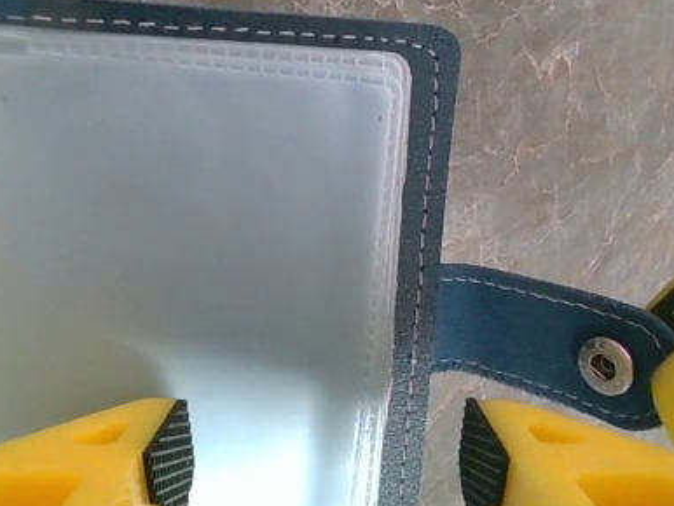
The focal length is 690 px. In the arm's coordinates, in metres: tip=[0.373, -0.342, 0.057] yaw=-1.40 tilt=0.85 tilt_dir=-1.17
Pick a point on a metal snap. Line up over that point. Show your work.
Metal snap: pixel (606, 365)
Where the gripper would land: (279, 404)
Offset right in the picture ≈ 0.050 m
Offset up in the picture ≈ -0.005 m (measured parallel to the ground, though from here the point appears above the landing spot)
Picture right, in the arm's axes = (cos(yaw), sin(yaw)) = (cos(-1.40), sin(-1.40)) = (0.170, -0.985)
Picture up, in the arm's axes = (-sin(yaw), cos(yaw)) = (0.985, 0.170)
Move = offset right × picture right + offset up × picture up = 0.050 × (0.170, -0.985) + (-0.005) × (0.985, 0.170) = (0.004, -0.050) m
New position = tip + move = (0.373, -0.342) + (0.004, -0.050) = (0.377, -0.392) m
Length of the move = √(0.004² + (-0.050)²) = 0.050 m
Lined up to begin with (within 0.02 m)? 0.050 ≥ 0.02, so no
